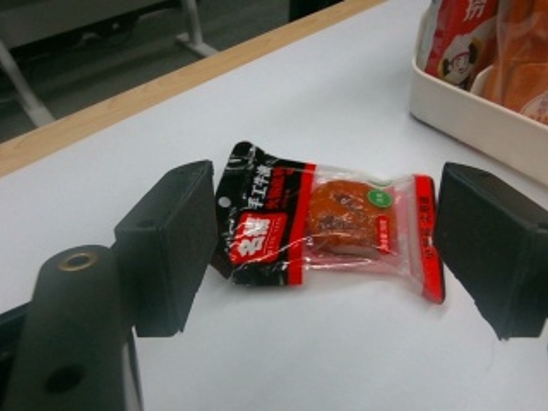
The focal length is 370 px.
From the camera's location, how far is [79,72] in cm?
173.2

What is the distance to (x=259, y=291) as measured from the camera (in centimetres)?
22.8

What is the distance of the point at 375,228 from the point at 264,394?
4.47 inches

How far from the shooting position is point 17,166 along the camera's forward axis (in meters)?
0.336

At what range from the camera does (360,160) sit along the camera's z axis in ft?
0.999

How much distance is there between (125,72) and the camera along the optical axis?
1.723 m

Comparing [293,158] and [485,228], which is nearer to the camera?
[485,228]

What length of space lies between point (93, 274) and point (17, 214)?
26.0 cm

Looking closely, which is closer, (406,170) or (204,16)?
(406,170)

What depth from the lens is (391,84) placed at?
37.9 centimetres

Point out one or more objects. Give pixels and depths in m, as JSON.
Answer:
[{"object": "small red-and-black snack packet", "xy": [326, 223], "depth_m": 0.234}]

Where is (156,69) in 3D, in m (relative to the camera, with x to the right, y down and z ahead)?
(-0.534, -0.626, 1.741)

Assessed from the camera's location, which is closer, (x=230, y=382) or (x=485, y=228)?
(x=485, y=228)

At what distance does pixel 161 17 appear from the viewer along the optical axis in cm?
211.4

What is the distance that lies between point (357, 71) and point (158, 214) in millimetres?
374

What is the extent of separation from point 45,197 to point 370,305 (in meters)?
0.249

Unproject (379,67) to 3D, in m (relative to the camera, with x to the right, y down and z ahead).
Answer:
(0.118, -0.154, 0.405)

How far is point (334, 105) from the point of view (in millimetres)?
359
